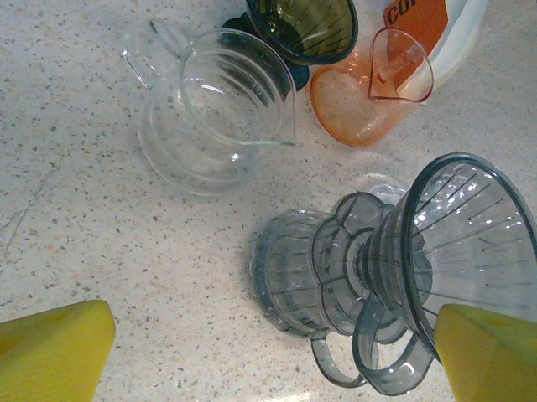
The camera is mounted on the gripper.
Would you need to slide right to line up with the dark green dripper? Yes or no?
Yes
how far is the matching grey server in front of gripper along the direction its pointing
Use centimetres. Number only.
9.6
What is the lateral distance, with direction, from the gripper tips to the matching grey server (centimetres)? Number only. Positive means right.
2.4
